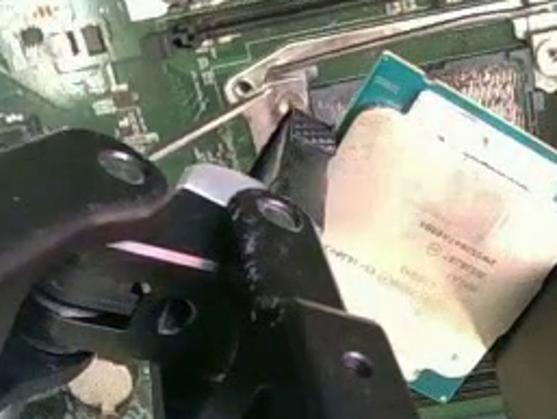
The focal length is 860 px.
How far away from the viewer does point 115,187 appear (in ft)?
0.350

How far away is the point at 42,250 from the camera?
0.093 m

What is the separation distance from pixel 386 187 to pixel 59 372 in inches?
2.48

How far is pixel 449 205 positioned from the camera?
0.467 feet

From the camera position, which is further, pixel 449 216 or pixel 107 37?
pixel 107 37

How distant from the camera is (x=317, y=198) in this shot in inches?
5.52

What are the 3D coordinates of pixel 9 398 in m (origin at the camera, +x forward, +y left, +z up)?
(0.098, 0.030, -0.021)

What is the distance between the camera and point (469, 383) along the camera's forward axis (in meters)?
0.266

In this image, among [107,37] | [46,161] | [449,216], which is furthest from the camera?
[107,37]

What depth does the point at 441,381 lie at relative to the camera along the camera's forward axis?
0.157 m

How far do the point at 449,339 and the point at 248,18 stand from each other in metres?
0.111

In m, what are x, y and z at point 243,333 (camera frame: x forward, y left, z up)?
(0.100, 0.004, -0.014)

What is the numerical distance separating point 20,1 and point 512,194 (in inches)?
5.88

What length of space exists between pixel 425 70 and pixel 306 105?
0.108 feet

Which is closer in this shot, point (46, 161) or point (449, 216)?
point (46, 161)

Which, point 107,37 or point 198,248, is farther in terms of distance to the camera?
point 107,37

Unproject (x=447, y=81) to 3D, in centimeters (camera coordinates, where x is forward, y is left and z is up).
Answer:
(22.9, -4.5, 3.4)

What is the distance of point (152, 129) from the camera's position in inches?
9.63

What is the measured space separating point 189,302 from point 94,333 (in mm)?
12

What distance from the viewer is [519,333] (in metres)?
0.149

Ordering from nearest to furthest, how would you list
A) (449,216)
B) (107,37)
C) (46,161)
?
(46,161) → (449,216) → (107,37)

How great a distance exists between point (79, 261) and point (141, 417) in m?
0.189

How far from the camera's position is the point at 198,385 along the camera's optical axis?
11.2 cm
